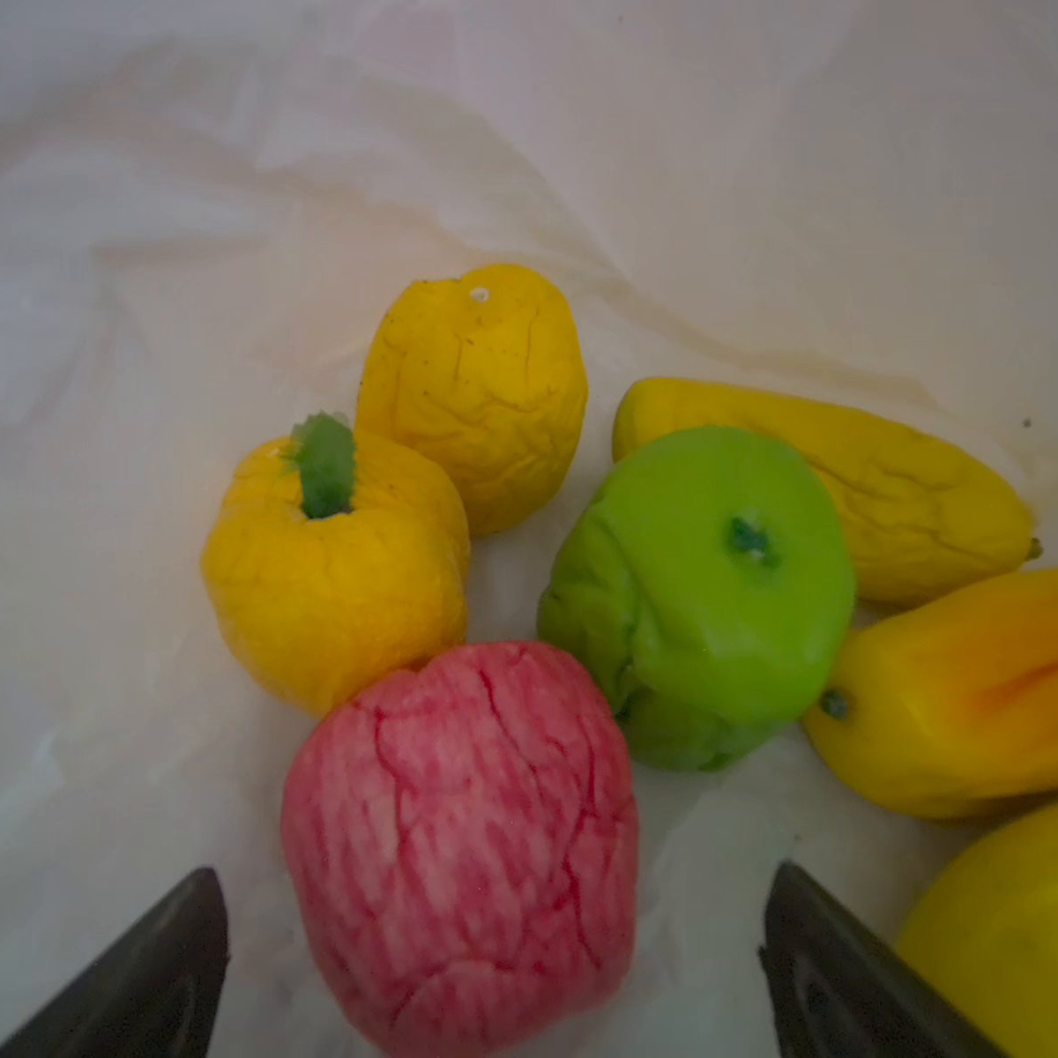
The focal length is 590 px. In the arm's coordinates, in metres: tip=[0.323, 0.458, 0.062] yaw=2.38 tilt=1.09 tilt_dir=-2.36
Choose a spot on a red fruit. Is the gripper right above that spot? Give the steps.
Red fruit: at (461, 825)
Where the gripper would land: (499, 891)
Gap right in the picture ≈ -0.006 m
Gap up in the picture ≈ 0.008 m
Picture right, in the arm's axes = (cos(yaw), sin(yaw)) = (cos(2.38), sin(2.38)) = (-0.724, 0.690)
Picture up, in the arm's axes = (-sin(yaw), cos(yaw)) = (-0.690, -0.724)
Move = gap right × picture right + gap up × picture up = -0.006 × (-0.724, 0.690) + 0.008 × (-0.690, -0.724) = (-0.001, -0.010) m
New position = tip + move = (0.323, 0.458) + (-0.001, -0.010) = (0.322, 0.448) m
Length of the move = √((-0.001)² + (-0.010)²) = 0.010 m
Lined up (within 0.02 m)? 0.010 < 0.02, so yes
